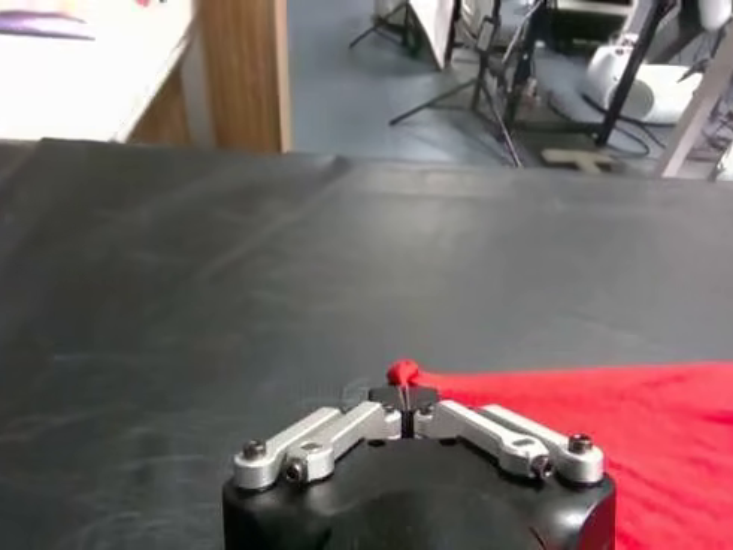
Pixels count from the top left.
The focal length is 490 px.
Q: What depth would a depth sensor at the camera report for pixel column 336, row 35?
(a) 311.6 cm
(b) 168.2 cm
(c) 577.2 cm
(d) 90.8 cm
A: (a) 311.6 cm
Q: What depth would a depth sensor at the camera report for pixel column 545, row 50?
(a) 326.3 cm
(b) 1529.3 cm
(c) 706.4 cm
A: (a) 326.3 cm
Q: What depth would a depth sensor at the camera report for pixel column 460, row 189?
(a) 38.0 cm
(b) 4.0 cm
(c) 8.5 cm
(d) 17.9 cm
A: (a) 38.0 cm
Q: What depth would a depth sensor at the camera report for pixel column 427, row 106?
(a) 237.9 cm
(b) 169.3 cm
A: (a) 237.9 cm
Q: What depth would a depth sensor at the camera report for pixel column 723, row 263?
(a) 16.5 cm
(b) 34.1 cm
A: (b) 34.1 cm
Q: What depth would a depth sensor at the camera report for pixel column 60, row 99?
(a) 20.9 cm
(b) 45.0 cm
A: (b) 45.0 cm
